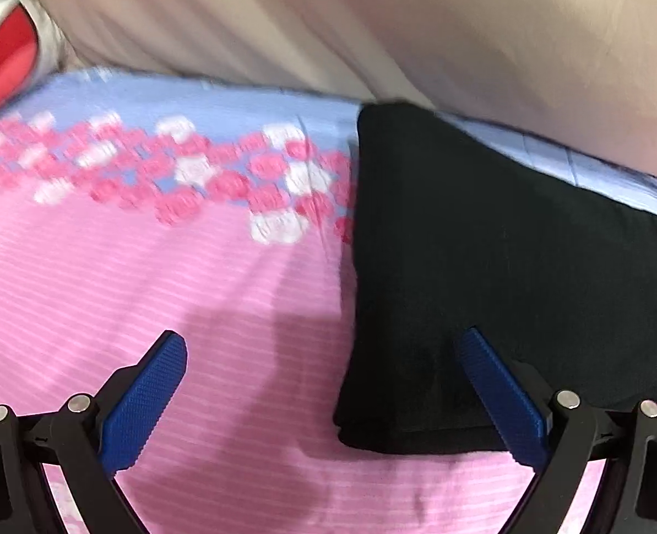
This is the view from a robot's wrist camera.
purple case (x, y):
purple case not found
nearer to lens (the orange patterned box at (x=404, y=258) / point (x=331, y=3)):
can't see any orange patterned box
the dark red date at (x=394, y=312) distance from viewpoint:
no dark red date in view
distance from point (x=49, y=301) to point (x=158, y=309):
3.0 inches
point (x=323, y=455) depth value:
5.4 inches
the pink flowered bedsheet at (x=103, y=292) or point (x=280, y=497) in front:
point (x=280, y=497)
